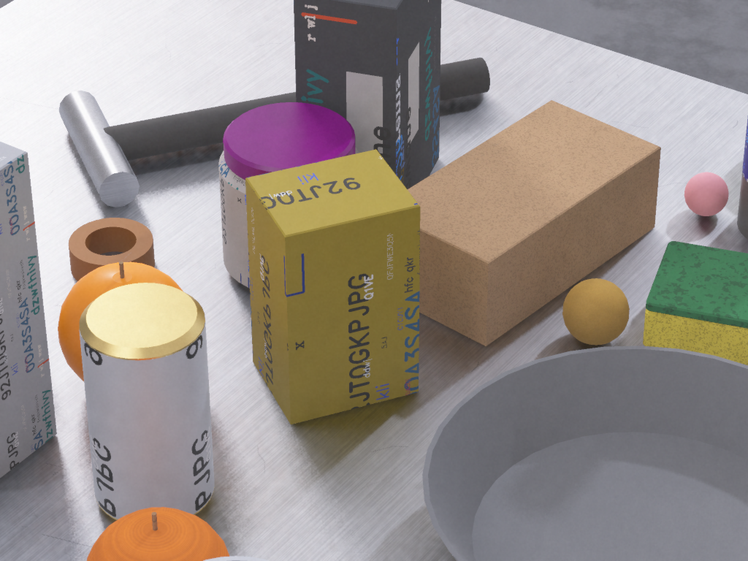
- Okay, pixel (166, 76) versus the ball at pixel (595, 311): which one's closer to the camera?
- The ball at pixel (595, 311)
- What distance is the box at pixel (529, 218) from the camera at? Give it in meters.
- 1.41 m
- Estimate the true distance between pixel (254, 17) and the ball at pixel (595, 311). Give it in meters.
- 0.47 m
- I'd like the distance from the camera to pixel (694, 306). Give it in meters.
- 1.39 m
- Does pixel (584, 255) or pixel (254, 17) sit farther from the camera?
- Pixel (254, 17)
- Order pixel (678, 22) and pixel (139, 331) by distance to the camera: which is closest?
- Pixel (139, 331)
